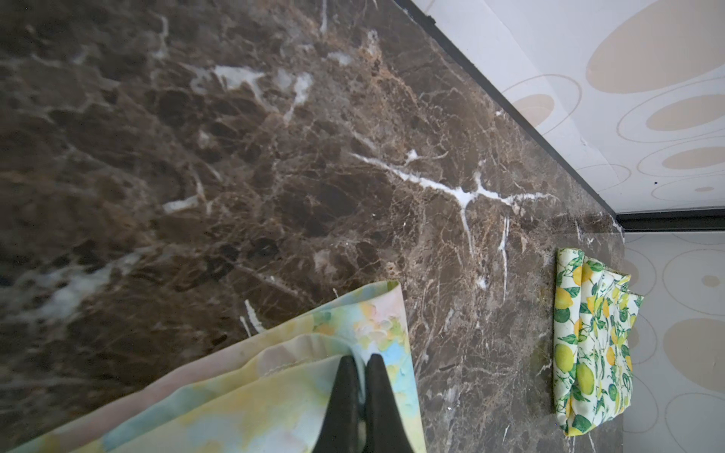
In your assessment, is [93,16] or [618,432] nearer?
[93,16]

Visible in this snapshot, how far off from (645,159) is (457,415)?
417mm

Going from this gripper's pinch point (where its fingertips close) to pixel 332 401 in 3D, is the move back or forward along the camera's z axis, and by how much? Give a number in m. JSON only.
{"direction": "back", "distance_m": 0.022}

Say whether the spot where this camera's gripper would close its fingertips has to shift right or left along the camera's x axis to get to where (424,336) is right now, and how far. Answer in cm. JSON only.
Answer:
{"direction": "right", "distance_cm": 4.3}

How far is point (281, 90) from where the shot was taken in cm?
11.8

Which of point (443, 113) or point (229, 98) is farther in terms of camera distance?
point (443, 113)

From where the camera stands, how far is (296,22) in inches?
4.86

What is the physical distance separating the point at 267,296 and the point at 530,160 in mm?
279

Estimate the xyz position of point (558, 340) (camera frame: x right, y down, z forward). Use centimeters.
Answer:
(21.1, 11.3, 27.1)

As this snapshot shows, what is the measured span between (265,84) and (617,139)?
424mm

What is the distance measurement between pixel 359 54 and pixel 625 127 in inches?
13.85

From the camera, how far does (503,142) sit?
23.1 centimetres

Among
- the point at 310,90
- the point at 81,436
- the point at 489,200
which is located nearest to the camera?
the point at 81,436

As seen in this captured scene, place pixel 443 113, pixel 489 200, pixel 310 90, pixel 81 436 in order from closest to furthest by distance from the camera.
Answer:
pixel 81 436
pixel 310 90
pixel 443 113
pixel 489 200

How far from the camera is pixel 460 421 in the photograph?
0.606 feet

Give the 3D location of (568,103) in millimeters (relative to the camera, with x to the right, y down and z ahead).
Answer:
(230, -127, 280)

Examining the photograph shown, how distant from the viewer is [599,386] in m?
0.28

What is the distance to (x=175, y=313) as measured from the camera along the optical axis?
0.09 metres

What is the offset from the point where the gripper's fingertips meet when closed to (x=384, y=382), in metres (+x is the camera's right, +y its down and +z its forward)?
(0.008, -0.006, -0.015)

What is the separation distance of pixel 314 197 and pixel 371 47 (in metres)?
0.09

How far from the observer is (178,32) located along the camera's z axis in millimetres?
96

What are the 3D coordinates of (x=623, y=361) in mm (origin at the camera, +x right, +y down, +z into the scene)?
(382, 182, 369)

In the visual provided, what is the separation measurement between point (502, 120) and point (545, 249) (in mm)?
140

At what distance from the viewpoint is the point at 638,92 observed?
0.830ft

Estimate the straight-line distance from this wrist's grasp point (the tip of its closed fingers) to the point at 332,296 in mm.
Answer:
42

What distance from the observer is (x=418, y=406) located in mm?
157

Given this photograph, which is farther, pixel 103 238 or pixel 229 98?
pixel 229 98
